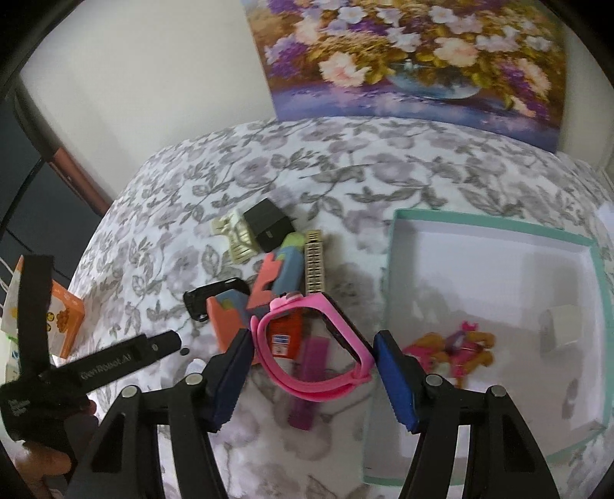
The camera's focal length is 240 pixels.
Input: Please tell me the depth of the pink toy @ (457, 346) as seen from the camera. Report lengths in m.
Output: Somewhere near 0.141 metres.
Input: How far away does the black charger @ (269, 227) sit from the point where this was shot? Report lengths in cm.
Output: The black charger @ (269, 227) sits about 23.8 centimetres away.
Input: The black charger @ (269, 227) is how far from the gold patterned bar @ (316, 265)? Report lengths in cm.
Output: Close to 6.6 centimetres.
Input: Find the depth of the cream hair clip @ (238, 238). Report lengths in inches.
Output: It's roughly 9.5 inches from the lens.
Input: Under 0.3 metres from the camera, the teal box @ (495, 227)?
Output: yes
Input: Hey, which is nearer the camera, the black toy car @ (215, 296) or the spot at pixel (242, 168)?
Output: Pretty sure it's the black toy car @ (215, 296).
